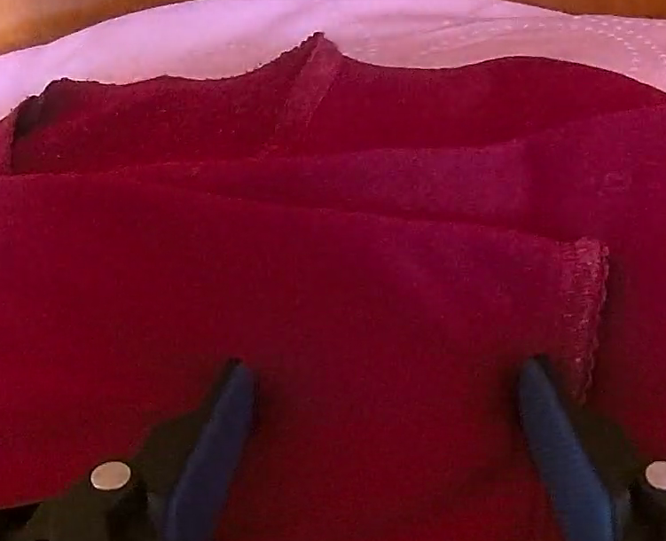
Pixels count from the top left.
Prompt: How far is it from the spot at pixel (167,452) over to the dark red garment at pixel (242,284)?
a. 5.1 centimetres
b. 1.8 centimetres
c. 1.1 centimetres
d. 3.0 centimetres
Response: a.

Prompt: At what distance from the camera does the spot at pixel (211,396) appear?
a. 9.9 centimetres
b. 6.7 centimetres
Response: a.

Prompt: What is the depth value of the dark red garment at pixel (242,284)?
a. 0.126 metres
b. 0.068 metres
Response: a.

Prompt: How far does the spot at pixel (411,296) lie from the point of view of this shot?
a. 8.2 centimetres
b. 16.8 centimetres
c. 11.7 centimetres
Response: c.

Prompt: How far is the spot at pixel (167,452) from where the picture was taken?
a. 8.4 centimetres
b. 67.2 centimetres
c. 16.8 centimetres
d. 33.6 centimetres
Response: a.

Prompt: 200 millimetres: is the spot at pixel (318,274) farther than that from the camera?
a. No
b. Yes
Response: a.

